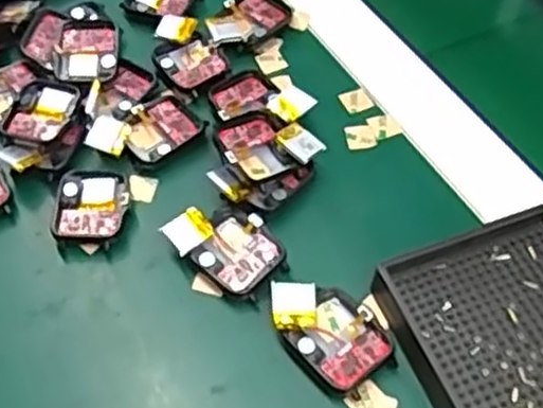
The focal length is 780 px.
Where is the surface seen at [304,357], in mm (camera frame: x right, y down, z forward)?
(14, 67, 356)

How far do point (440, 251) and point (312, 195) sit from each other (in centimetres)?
7.4

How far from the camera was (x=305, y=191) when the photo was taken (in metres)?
0.41

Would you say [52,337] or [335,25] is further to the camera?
[335,25]

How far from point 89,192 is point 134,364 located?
3.77 inches

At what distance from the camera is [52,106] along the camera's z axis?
0.42m

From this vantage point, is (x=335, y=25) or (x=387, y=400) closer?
(x=387, y=400)

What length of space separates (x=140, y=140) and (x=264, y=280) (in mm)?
112

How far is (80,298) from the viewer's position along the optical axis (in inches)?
14.85

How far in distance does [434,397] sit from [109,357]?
0.14m

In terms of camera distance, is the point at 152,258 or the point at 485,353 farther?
the point at 152,258

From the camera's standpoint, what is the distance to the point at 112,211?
1.306ft

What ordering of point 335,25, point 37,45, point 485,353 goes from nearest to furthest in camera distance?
1. point 485,353
2. point 37,45
3. point 335,25

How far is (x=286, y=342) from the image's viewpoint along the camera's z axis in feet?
1.18

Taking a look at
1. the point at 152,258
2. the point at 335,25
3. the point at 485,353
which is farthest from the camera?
the point at 335,25

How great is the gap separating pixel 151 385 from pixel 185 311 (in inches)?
1.54

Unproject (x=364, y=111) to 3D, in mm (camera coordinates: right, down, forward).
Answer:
(52, -52, 445)

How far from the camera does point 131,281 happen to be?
38.5 cm

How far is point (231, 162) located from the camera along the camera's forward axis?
0.40 metres

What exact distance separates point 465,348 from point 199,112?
0.19m

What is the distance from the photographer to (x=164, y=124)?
431 millimetres

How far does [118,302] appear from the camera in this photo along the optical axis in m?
0.38

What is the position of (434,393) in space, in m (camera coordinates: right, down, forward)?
(0.068, 0.079, 0.348)
